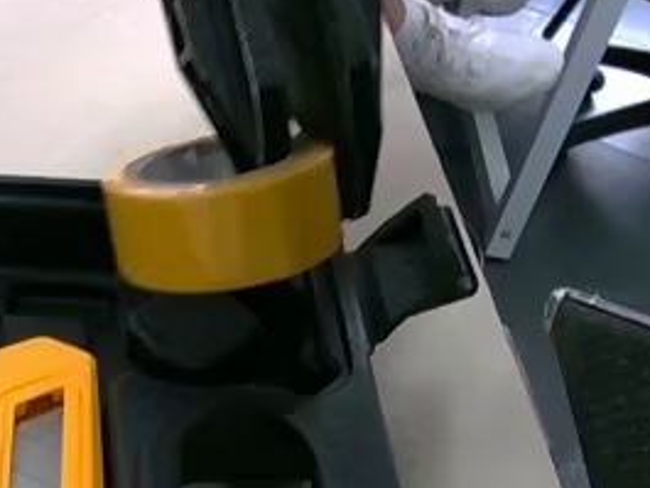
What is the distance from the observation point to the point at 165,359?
19.6cm

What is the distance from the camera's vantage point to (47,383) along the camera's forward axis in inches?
7.35

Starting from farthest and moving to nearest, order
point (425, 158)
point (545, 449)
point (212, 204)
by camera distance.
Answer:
point (425, 158), point (545, 449), point (212, 204)

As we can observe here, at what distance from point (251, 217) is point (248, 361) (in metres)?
0.040

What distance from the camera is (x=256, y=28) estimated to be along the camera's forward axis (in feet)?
0.641

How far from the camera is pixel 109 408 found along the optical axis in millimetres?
186

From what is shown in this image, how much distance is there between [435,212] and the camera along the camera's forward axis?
213mm

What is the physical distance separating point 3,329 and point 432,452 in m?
0.096

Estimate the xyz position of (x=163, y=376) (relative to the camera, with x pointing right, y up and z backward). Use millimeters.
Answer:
(-33, -27, -197)

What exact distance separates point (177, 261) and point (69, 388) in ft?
0.121

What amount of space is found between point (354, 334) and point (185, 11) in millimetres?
73

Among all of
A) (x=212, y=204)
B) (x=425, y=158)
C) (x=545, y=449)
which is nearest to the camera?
(x=212, y=204)

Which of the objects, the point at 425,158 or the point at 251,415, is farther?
the point at 425,158

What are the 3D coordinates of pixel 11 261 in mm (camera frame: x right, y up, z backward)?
(-74, -3, -223)

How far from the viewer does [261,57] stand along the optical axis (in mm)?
194

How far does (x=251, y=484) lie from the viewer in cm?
19.2

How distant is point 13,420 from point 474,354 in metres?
0.112

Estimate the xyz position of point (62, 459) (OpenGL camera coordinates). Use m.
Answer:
(-0.049, -0.040, -0.173)

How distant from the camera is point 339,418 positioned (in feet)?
0.609

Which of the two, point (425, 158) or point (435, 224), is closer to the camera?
point (435, 224)

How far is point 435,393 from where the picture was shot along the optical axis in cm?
22.4

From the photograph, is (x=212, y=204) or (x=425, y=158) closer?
(x=212, y=204)
